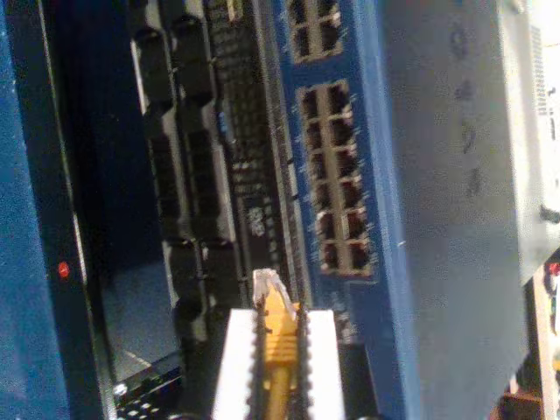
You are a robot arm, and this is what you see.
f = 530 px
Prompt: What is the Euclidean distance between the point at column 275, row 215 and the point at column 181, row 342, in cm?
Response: It's about 9.7 centimeters.

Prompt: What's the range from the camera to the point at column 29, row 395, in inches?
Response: Depth: 14.8 inches.

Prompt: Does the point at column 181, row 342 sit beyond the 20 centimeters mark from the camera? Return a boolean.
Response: True

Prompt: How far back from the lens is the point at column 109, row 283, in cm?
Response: Estimated at 40.9 centimeters.

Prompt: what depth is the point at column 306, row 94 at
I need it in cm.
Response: About 24.3 centimeters from the camera.

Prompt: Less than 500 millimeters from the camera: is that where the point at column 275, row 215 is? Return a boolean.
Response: True

